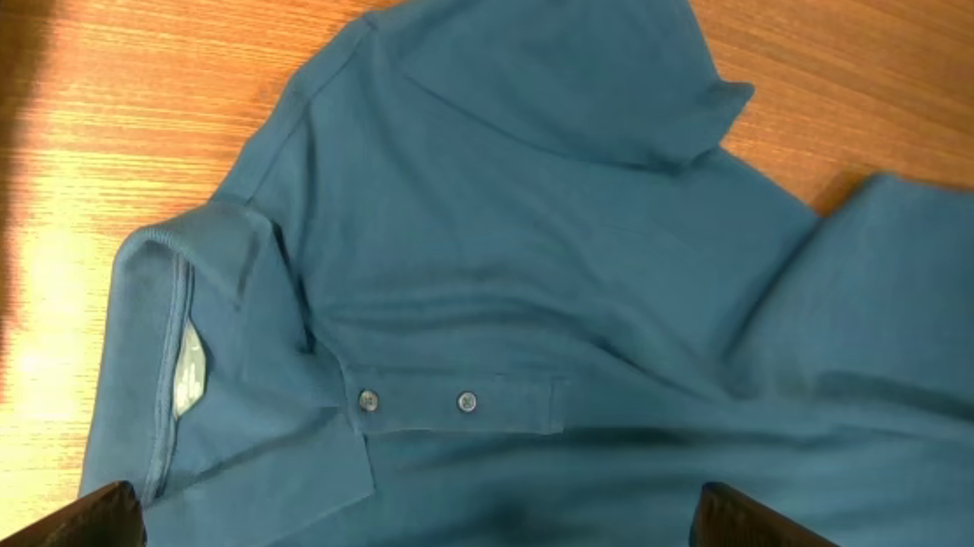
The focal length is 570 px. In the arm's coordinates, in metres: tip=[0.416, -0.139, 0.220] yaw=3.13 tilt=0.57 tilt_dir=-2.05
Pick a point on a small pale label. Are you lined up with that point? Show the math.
Small pale label: at (193, 358)
Where the gripper would land: (305, 386)
Offset right in the picture ~ -0.059 m
Offset up in the picture ~ 0.015 m
Picture right, in the arm's axes = (cos(yaw), sin(yaw)) = (cos(3.13), sin(3.13)) = (-1.000, 0.012)
Picture up, in the arm's axes = (-sin(yaw), cos(yaw)) = (-0.012, -1.000)
Move = offset right * picture right + offset up * picture up = -0.059 * (-1.000, 0.012) + 0.015 * (-0.012, -1.000) = (0.059, -0.016) m
Goal = tip + move = (0.416, -0.139) + (0.059, -0.016) = (0.475, -0.155) m
Length of the move = sqrt(0.059**2 + (-0.016)**2) = 0.061 m
Lined up (within 0.02 m)? 0.061 >= 0.02, so no
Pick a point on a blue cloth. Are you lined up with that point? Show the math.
Blue cloth: at (485, 235)
Where the gripper would land: (305, 386)
Offset right in the picture ~ 0.105 m
Offset up in the picture ~ 0.090 m
Picture right, in the arm's axes = (cos(yaw), sin(yaw)) = (cos(3.13), sin(3.13)) = (-1.000, 0.012)
Picture up, in the arm's axes = (-sin(yaw), cos(yaw)) = (-0.012, -1.000)
Move = offset right * picture right + offset up * picture up = 0.105 * (-1.000, 0.012) + 0.090 * (-0.012, -1.000) = (-0.106, -0.089) m
Goal = tip + move = (0.416, -0.139) + (-0.106, -0.089) = (0.310, -0.228) m
Length of the move = sqrt((-0.106)**2 + (-0.089)**2) = 0.138 m
Lined up (within 0.02 m)? 0.138 >= 0.02, so no
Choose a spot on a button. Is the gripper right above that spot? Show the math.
Button: at (465, 402)
Where the gripper would land: (305, 386)
Offset right in the picture ~ 0.094 m
Offset up in the picture ~ -0.011 m
Picture right, in the arm's axes = (cos(yaw), sin(yaw)) = (cos(3.13), sin(3.13)) = (-1.000, 0.012)
Picture up, in the arm's axes = (-sin(yaw), cos(yaw)) = (-0.012, -1.000)
Move = offset right * picture right + offset up * picture up = 0.094 * (-1.000, 0.012) + (-0.011) * (-0.012, -1.000) = (-0.094, 0.012) m
Goal = tip + move = (0.416, -0.139) + (-0.094, 0.012) = (0.322, -0.127) m
Length of the move = sqrt((-0.094)**2 + 0.012**2) = 0.095 m
Lined up (within 0.02 m)? 0.095 >= 0.02, so no
